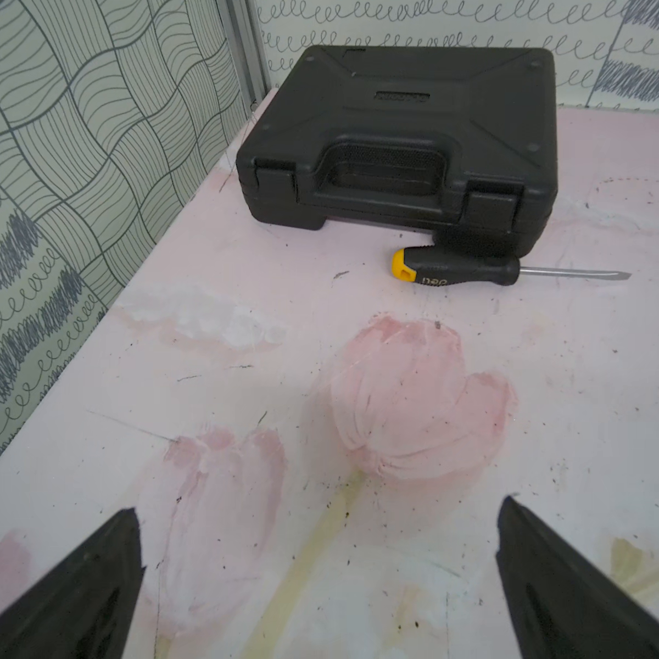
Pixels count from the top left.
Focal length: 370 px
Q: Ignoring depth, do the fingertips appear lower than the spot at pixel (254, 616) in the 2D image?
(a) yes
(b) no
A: b
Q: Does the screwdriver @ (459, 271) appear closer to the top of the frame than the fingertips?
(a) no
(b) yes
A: b
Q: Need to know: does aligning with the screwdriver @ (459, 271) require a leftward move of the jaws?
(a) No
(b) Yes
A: a
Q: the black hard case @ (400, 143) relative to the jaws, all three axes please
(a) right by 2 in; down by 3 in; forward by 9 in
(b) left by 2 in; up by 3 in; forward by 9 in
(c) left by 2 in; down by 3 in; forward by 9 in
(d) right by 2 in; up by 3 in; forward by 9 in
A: d
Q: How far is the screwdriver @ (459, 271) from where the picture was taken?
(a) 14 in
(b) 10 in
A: b
